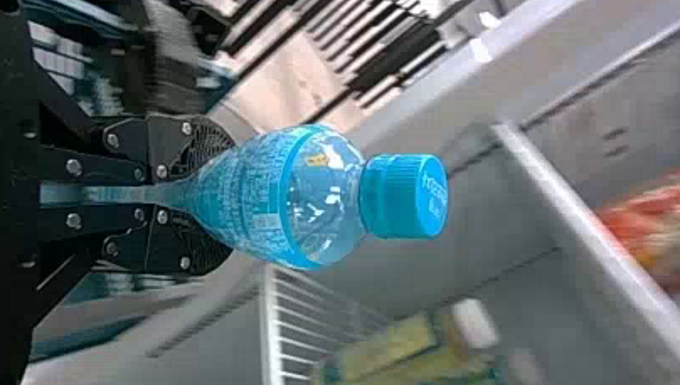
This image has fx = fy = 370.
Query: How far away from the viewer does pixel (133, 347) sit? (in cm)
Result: I'd say 52.2 centimetres.
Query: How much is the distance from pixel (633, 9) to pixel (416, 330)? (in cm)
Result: Just about 31.8 centimetres.
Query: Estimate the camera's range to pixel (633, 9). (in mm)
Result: It's roughly 286 millimetres from the lens.
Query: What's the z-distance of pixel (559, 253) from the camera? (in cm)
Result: 53.9 centimetres.
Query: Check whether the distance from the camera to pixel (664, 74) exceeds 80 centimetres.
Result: no
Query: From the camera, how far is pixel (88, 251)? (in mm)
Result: I'd estimate 126 millimetres.
